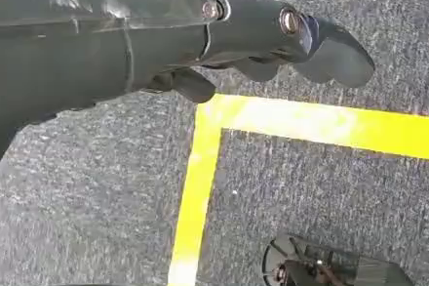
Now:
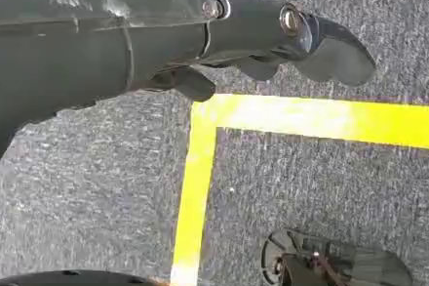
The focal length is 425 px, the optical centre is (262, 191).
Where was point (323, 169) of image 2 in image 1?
[329, 176]
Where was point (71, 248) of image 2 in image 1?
[67, 243]
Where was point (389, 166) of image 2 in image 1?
[396, 176]
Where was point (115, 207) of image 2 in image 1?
[114, 204]
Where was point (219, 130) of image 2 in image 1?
[224, 131]
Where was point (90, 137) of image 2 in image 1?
[91, 131]
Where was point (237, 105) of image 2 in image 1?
[243, 107]
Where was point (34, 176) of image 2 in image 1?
[31, 168]
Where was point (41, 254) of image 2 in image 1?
[35, 248]
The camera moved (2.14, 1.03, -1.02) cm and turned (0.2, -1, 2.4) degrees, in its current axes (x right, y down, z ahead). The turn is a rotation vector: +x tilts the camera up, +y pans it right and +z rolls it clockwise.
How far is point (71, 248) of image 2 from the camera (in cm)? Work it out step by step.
Same point in image 1: (67, 243)
Lens distortion: small
Corrected for the turn = (67, 243) rotated by (-0.2, 1, -2.4) degrees = (78, 252)
Shift in x = 78 - 71 = 7 px, too small to triangulate
Depth by eye ~ 109.2 cm
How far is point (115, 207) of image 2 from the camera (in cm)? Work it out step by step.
Same point in image 1: (114, 204)
Lens distortion: small
Corrected for the turn = (114, 204) rotated by (-0.2, 1, -2.4) degrees = (123, 211)
Shift in x = 123 - 115 = 8 px, too small to triangulate
Depth by eye ~ 102.4 cm
